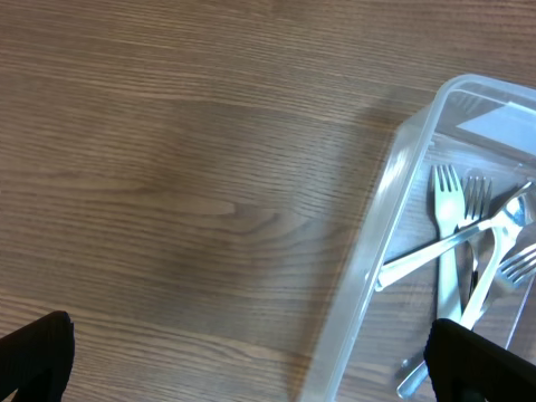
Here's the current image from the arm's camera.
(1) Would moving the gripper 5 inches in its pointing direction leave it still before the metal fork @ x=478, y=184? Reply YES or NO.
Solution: YES
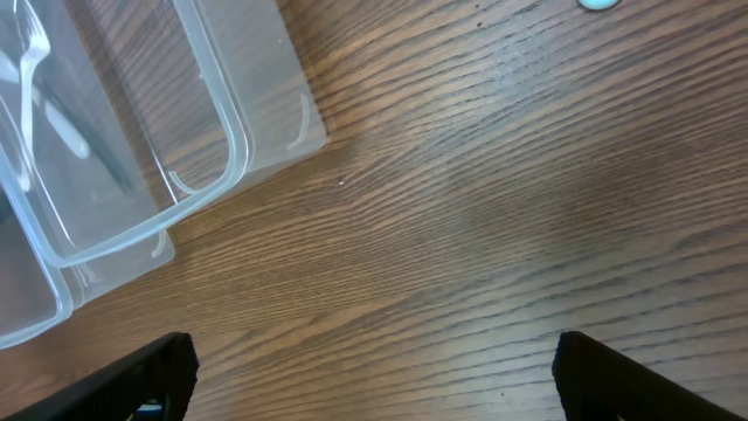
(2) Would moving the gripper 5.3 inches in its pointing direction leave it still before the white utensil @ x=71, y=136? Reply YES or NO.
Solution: YES
